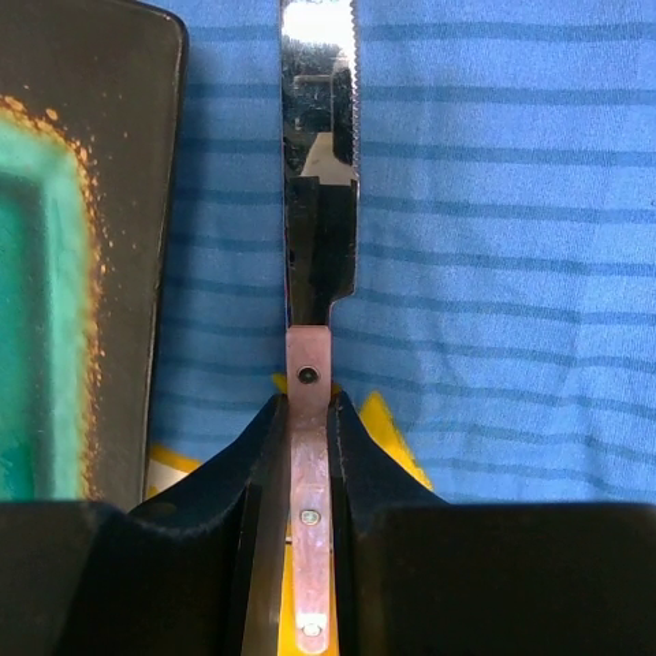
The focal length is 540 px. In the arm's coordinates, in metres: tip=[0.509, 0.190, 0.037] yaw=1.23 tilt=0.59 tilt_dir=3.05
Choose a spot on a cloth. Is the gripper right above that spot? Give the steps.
Cloth: at (551, 320)
Spot straight below the gripper: (311, 401)
Error right in the image ≈ 0.059 m
Error up in the image ≈ 0.027 m
Image right, in the arm's axes = (cos(yaw), sin(yaw)) = (cos(1.23), sin(1.23)) = (0.334, 0.942)
Image up, in the arm's axes = (-sin(yaw), cos(yaw)) = (-0.942, 0.334)
Move = error right × image right + error up × image up = 0.059 × (0.334, 0.942) + 0.027 × (-0.942, 0.334) = (-0.006, 0.065) m
New position = tip + move = (0.509, 0.190) + (-0.006, 0.065) = (0.503, 0.255) m
Distance to move = √((-0.006)² + 0.065²) = 0.065 m
Lined up (within 0.02 m)? 0.065 ≥ 0.02, so no
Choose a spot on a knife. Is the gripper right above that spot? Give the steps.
Knife: at (317, 30)
Spot straight below the gripper: (311, 401)
Error right in the image ≈ 0.008 m
Error up in the image ≈ 0.088 m
Image right, in the arm's axes = (cos(yaw), sin(yaw)) = (cos(1.23), sin(1.23)) = (0.334, 0.942)
Image up, in the arm's axes = (-sin(yaw), cos(yaw)) = (-0.942, 0.334)
Move = error right × image right + error up × image up = 0.008 × (0.334, 0.942) + 0.088 × (-0.942, 0.334) = (-0.080, 0.037) m
New position = tip + move = (0.509, 0.190) + (-0.080, 0.037) = (0.429, 0.227) m
Distance to move = √((-0.080)² + 0.037²) = 0.088 m
Lined up (within 0.02 m)? 0.088 ≥ 0.02, so no
